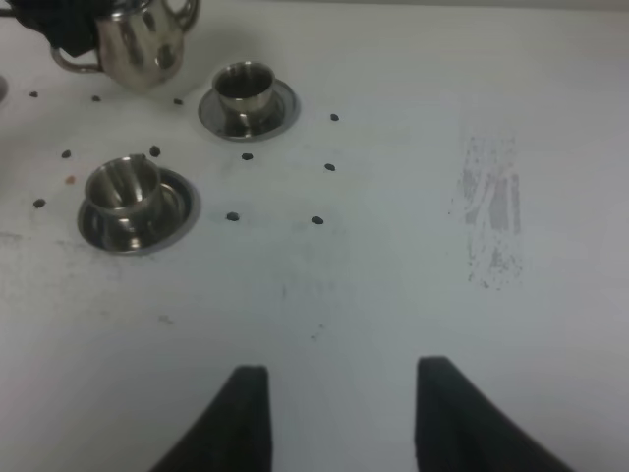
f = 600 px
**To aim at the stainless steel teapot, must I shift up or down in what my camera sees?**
In this camera frame, the fingers aim at the stainless steel teapot once they move up.

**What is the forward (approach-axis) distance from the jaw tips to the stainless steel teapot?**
Ignoring sideways offset, the stainless steel teapot is ahead of the fingertips along the gripper's pointing direction by 14.6 inches.

